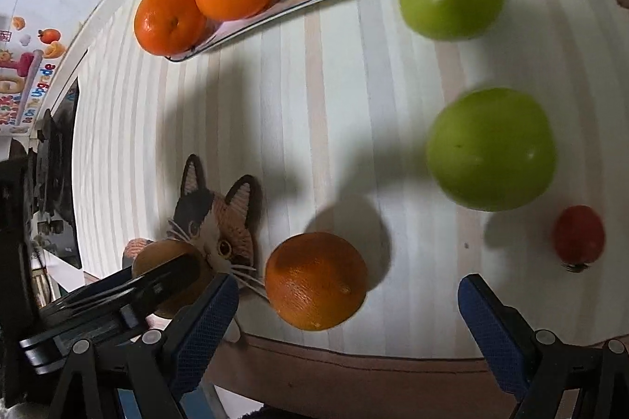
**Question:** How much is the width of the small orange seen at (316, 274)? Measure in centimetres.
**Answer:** 5.4 centimeters

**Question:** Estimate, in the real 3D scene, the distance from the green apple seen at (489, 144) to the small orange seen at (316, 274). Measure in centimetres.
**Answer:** 9.5 centimeters

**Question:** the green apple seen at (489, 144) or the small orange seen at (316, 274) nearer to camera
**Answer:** the green apple

